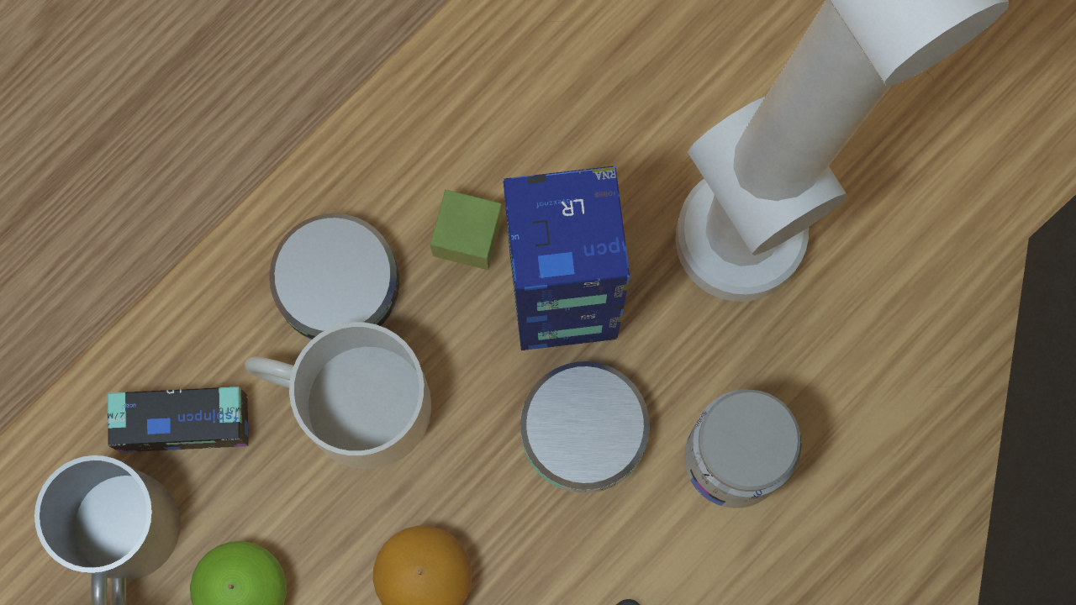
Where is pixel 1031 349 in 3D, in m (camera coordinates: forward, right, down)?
(1.359, 0.319, 0.031)

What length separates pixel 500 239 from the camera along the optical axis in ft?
4.714

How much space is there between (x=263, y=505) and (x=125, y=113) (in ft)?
3.042

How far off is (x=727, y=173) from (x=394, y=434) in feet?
1.049

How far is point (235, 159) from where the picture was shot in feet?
7.289

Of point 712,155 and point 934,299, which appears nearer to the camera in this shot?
point 712,155

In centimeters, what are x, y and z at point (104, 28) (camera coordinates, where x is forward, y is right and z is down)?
(224.8, -46.3, -29.3)

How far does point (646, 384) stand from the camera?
1.418 m

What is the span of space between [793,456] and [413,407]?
269mm

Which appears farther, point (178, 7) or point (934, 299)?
point (178, 7)

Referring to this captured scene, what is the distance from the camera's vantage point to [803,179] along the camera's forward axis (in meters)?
1.179

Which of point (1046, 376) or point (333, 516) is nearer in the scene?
point (1046, 376)

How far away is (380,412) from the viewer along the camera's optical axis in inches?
55.58

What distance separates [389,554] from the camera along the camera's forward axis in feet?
4.425

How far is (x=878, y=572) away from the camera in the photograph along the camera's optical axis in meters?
1.395

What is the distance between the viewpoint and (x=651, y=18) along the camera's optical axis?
1.464 meters

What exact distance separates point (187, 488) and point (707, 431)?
35.9cm
